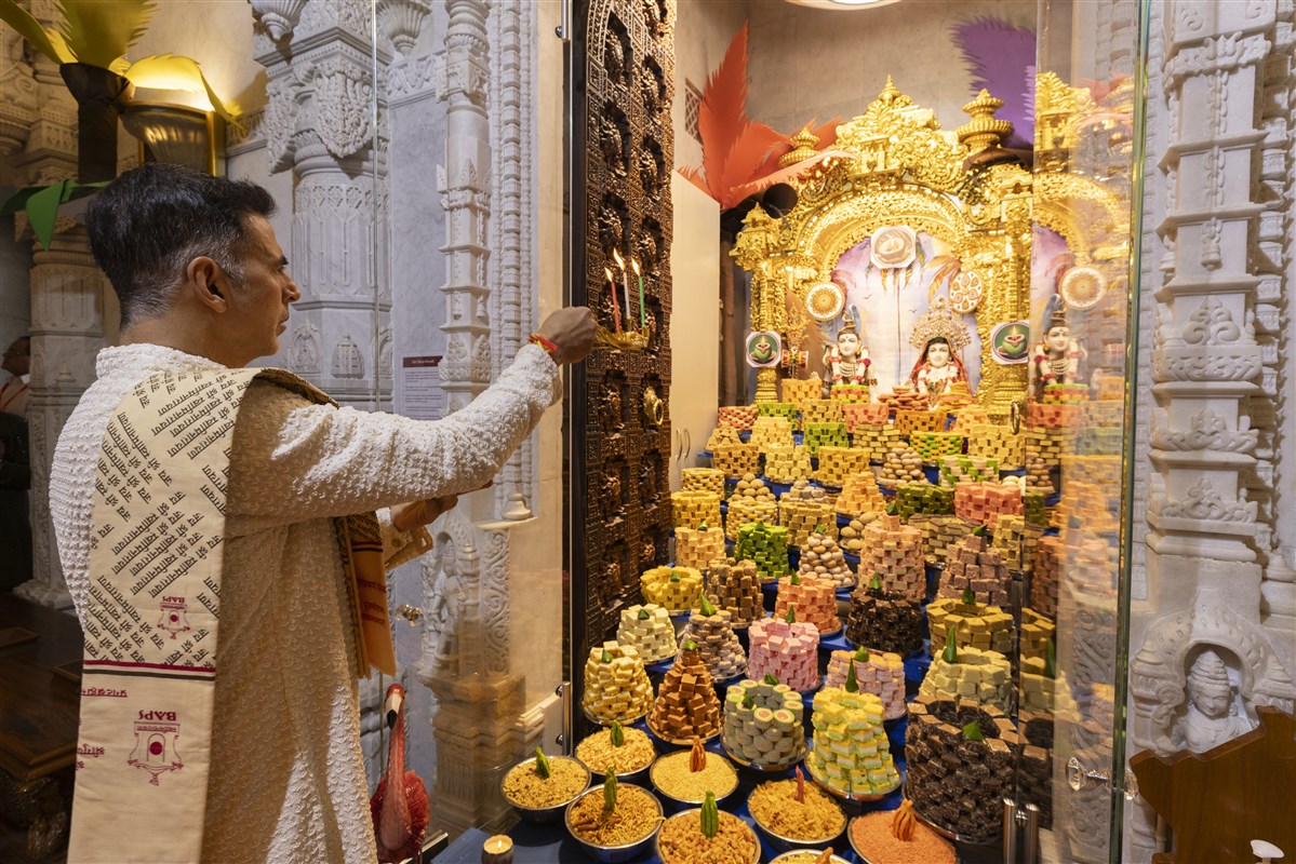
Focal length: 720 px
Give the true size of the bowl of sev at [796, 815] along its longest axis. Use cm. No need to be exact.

Around 17cm

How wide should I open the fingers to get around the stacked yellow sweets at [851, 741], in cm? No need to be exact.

Around 14cm

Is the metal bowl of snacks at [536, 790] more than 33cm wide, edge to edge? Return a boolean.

False

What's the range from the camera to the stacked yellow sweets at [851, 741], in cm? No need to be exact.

Around 124cm

